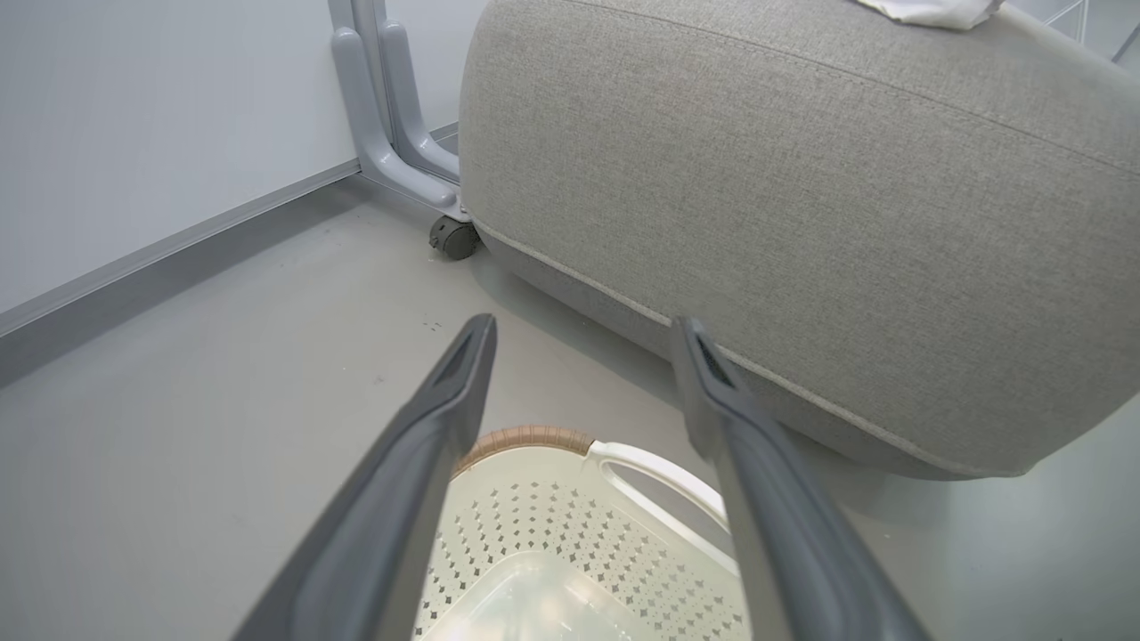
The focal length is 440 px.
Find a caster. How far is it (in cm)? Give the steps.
Pixel: (454, 236)
Edge pixels: (433, 224), (474, 251)
Span in the image = sqrt((474 - 433)**2 + (251 - 224)**2) = 49 px
Actual span ~ 6.0 cm
Depth = focal length * actual span / span in the image = 440 * 6.0 / 49 = 53.9 cm
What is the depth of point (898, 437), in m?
0.300
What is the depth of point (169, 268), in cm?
48.7
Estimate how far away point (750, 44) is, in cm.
26.6
